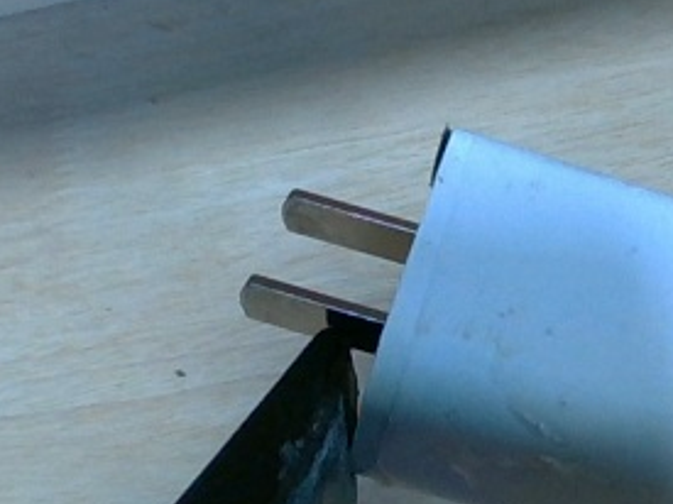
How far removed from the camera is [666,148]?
22.9cm

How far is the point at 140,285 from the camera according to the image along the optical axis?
234 millimetres

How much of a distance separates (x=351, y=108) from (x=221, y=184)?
37 mm

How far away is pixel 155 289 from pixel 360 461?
0.15 m

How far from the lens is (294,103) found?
0.811ft

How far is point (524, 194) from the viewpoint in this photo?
97 mm

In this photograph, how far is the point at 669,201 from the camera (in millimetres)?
97

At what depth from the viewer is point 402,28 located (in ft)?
0.83

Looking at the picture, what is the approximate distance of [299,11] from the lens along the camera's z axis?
0.26 meters

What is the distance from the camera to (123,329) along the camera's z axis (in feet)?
0.76

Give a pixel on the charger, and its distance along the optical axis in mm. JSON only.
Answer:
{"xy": [608, 338], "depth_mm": 89}

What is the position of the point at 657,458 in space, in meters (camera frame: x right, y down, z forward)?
(0.028, 0.018, 0.084)

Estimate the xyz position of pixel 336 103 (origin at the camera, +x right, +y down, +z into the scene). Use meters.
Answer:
(0.000, -0.037, 0.245)

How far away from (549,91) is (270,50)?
7.3 centimetres

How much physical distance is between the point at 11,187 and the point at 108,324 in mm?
45

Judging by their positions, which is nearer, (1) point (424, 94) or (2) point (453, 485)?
(2) point (453, 485)

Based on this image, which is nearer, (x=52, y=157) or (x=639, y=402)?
(x=639, y=402)

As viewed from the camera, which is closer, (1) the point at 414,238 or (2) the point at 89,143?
(1) the point at 414,238
